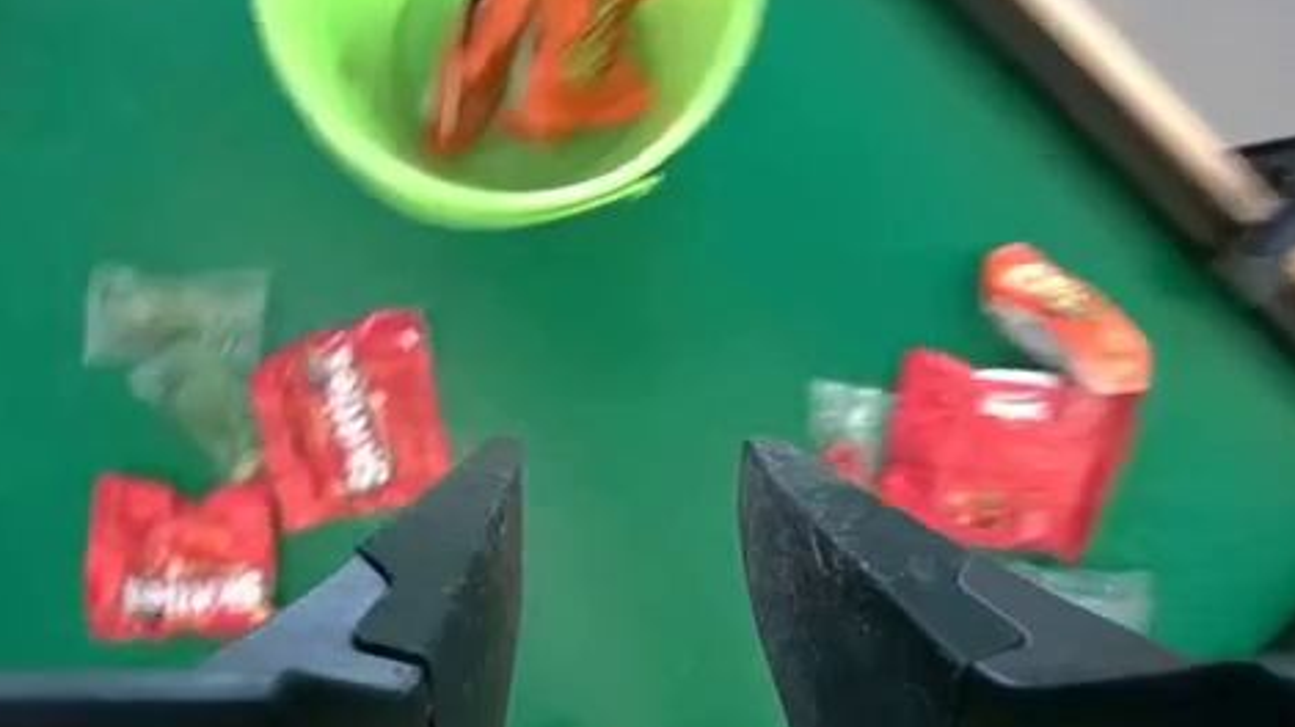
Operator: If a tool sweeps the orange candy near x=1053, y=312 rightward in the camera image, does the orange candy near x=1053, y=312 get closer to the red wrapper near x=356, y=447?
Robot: no
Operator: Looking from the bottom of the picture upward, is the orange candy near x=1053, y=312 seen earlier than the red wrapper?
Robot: no
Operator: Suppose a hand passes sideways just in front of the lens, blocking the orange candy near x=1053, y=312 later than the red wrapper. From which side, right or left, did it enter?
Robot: left
